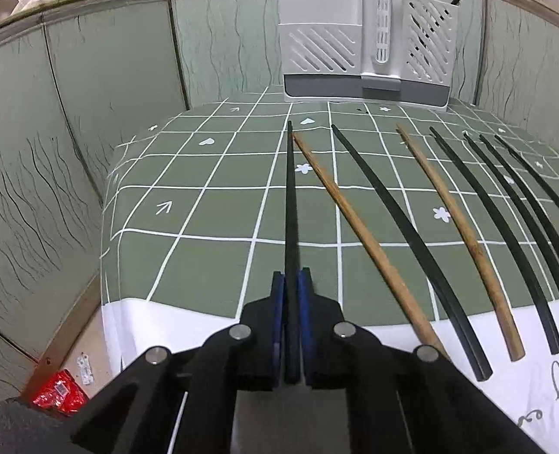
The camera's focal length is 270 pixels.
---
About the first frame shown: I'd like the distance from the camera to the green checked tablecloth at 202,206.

17.9 cm, roughly.

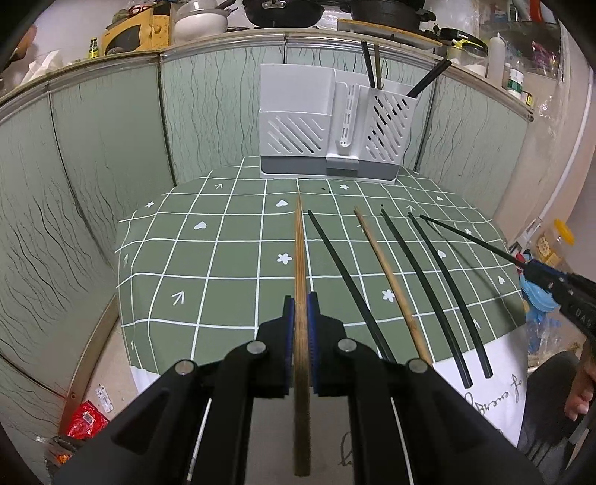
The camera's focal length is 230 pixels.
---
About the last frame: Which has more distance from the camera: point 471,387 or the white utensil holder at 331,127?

The white utensil holder at 331,127 is the more distant one.

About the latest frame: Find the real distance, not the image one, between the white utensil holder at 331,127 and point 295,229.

approx 17.3 cm

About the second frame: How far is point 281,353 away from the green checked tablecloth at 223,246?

Roughly 17.7 cm in a straight line.

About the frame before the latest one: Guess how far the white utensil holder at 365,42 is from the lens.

It's about 26.3 cm away.

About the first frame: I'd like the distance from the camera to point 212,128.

It's roughly 27.7 cm from the lens.

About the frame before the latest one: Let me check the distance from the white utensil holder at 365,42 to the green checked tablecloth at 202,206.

Looks like 28.2 cm.

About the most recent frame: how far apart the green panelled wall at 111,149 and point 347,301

approx 72.4 cm

